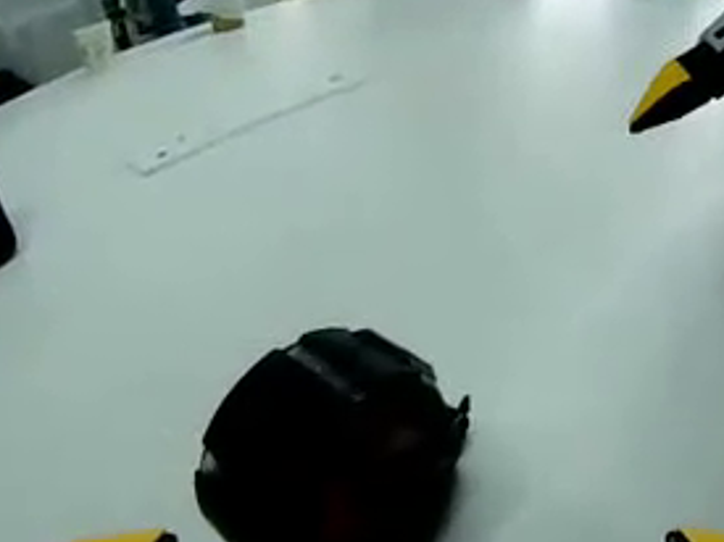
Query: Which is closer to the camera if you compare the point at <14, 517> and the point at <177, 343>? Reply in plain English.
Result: Going with the point at <14, 517>.
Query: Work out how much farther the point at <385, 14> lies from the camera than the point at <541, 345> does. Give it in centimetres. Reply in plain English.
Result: Roughly 68 cm.
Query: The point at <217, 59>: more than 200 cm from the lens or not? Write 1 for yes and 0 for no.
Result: 0
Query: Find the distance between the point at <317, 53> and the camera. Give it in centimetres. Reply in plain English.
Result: Maybe 76 cm.
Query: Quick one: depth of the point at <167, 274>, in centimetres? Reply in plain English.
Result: It's 36 cm away.
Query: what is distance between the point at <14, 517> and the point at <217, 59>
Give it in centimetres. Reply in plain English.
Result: That's roughly 74 cm.
